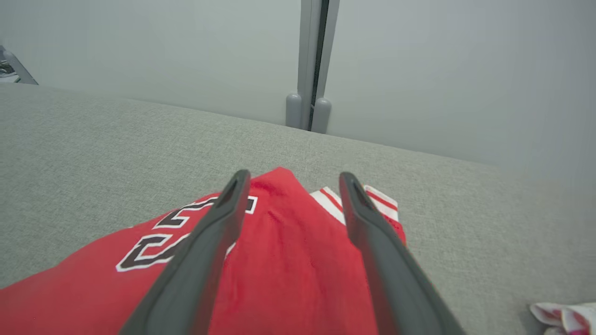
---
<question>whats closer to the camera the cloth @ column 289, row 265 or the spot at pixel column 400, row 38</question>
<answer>cloth @ column 289, row 265</answer>
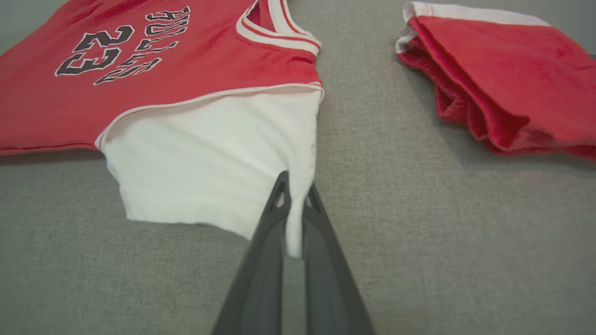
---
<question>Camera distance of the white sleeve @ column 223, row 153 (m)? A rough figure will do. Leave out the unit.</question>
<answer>0.16</answer>
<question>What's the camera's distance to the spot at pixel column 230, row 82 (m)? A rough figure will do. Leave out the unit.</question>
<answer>0.19</answer>
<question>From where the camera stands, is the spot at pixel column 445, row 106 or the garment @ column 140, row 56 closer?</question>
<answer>spot at pixel column 445, row 106</answer>
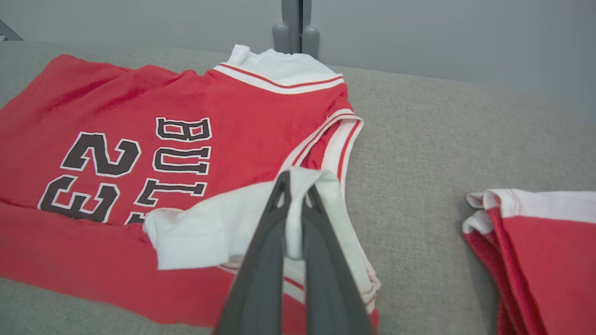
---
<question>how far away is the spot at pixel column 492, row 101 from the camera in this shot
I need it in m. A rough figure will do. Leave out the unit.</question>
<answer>0.26</answer>
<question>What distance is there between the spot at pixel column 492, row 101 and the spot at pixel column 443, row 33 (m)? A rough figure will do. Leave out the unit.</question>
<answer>0.27</answer>
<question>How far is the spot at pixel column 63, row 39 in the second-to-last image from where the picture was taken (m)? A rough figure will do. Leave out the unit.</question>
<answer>0.25</answer>
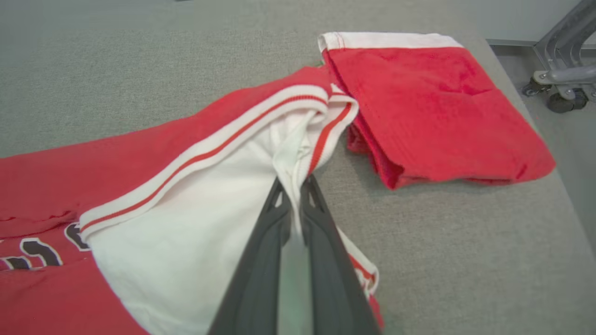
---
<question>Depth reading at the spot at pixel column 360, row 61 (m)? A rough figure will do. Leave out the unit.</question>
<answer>0.19</answer>
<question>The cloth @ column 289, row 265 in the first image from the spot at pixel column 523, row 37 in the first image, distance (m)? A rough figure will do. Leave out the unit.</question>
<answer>0.51</answer>
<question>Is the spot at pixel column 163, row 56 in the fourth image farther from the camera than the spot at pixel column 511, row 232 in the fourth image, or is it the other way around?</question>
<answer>spot at pixel column 163, row 56 in the fourth image</answer>
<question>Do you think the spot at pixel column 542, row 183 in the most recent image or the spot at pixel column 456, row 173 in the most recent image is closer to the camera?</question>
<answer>spot at pixel column 456, row 173 in the most recent image</answer>
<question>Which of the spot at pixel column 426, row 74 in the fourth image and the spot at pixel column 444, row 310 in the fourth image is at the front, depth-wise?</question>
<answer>spot at pixel column 444, row 310 in the fourth image</answer>
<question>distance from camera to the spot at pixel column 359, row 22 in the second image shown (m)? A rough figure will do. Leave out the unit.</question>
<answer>0.25</answer>
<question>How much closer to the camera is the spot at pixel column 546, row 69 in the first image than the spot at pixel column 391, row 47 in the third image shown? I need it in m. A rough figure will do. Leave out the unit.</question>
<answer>0.13</answer>
